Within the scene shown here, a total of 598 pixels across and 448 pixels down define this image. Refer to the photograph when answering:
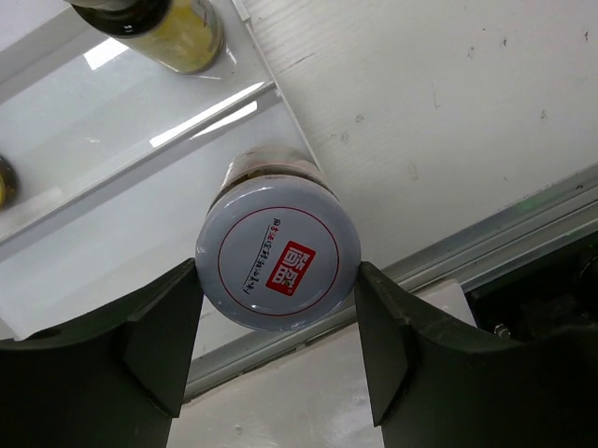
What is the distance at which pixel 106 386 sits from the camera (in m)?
0.07

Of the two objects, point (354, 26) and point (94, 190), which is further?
point (94, 190)

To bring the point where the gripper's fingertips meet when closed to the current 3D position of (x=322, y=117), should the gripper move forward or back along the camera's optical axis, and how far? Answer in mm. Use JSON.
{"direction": "forward", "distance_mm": 88}

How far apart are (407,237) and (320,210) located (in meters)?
0.16

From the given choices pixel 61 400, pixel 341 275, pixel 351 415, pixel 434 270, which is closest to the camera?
pixel 61 400

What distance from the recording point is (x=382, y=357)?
0.10m

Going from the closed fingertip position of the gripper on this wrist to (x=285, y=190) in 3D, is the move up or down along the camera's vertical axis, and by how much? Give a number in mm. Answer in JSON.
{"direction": "up", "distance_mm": 29}

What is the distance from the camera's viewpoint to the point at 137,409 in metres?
0.09

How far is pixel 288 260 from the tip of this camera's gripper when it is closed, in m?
0.02

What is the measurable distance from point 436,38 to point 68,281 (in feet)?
0.98

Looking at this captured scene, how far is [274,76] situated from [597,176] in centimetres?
23.7

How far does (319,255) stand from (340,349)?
0.593ft

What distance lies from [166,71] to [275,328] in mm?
171

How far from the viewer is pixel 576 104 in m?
0.24

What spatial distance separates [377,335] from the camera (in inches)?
4.22

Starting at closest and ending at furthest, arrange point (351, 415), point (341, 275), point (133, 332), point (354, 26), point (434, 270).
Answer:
point (133, 332)
point (341, 275)
point (354, 26)
point (434, 270)
point (351, 415)

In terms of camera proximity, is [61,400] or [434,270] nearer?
[61,400]

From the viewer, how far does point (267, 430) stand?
1.029 feet

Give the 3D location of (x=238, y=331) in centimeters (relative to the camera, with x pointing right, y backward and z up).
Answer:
(-4.2, -28.6, -8.1)

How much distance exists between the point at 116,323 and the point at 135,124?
182mm

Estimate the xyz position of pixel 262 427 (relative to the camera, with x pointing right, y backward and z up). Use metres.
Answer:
(-0.026, -0.312, -0.171)

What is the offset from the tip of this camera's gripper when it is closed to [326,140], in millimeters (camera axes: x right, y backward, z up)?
(28, -93, 74)

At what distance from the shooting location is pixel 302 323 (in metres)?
0.14

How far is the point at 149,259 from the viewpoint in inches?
10.29

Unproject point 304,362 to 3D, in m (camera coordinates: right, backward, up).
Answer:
(0.010, -0.292, -0.108)

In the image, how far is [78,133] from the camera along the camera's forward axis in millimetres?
232
